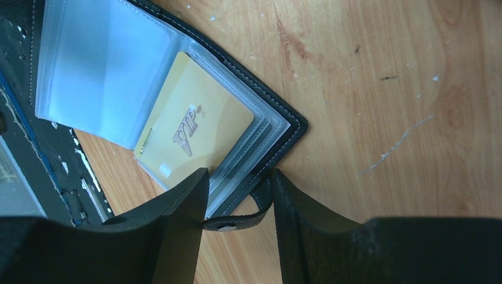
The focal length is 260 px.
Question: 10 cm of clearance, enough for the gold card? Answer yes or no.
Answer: Yes.

